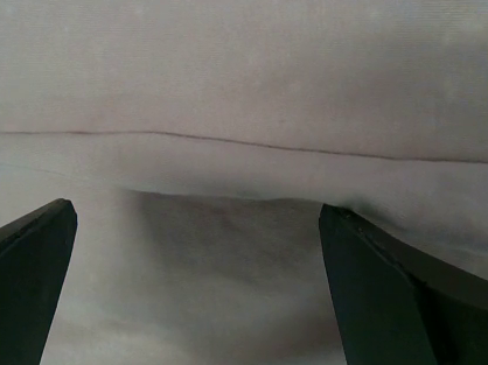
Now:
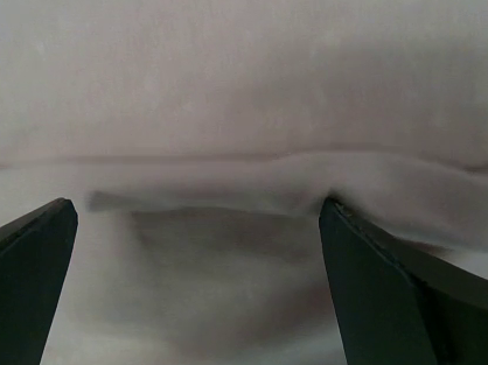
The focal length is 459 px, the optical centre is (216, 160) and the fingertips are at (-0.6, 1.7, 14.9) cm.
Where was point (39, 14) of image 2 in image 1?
out of view
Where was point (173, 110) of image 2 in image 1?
[275, 90]
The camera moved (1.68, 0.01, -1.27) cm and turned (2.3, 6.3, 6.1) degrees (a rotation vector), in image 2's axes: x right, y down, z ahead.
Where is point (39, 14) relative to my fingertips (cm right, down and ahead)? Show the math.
In image 1: out of view, so can't triangulate
Depth by eye ≈ 17.1 cm
Right of the camera = (x - centre x) × depth / focal length = (39 - 216) × 17.1 / 459 = -6.6 cm
Down from the camera = (y - centre y) × depth / focal length = (14 - 160) × 17.1 / 459 = -5.4 cm
From the fingertips = (right, down, depth) - fingertips = (-6.6, -5.4, 17.1) - (-0.6, 1.7, 14.9) = (-6.0, -7.1, 2.2) cm
Is that point where the fingertips would close? no
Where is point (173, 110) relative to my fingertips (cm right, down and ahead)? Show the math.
In image 1: (275, 90)
Lens distortion: small
Without the rotation = (275, 90) rotated by (-2.3, -6.3, -6.1) degrees = (217, 106)
Disparity in x = 217 - 173 = 44 px
Pixels from centre = 217 - 216 = 1 px
Depth = (focal length × move right - pixels from centre × move ahead) / disparity = (459 × 1.68 - 1 × (-1.27)) / 44 = (771.12 - (-1.27)) / 44 = 772.39 / 44 = 17.6 cm
Right of the camera = (x - centre x) × depth / focal length = (173 - 216) × 17.6 / 459 = -1.6 cm
Down from the camera = (y - centre y) × depth / focal length = (110 - 160) × 17.6 / 459 = -1.9 cm
From the fingertips = (right, down, depth) - fingertips = (-1.6, -1.9, 17.6) - (-0.6, 1.7, 14.9) = (-1.0, -3.6, 2.7) cm
Is that point where the fingertips would close? no
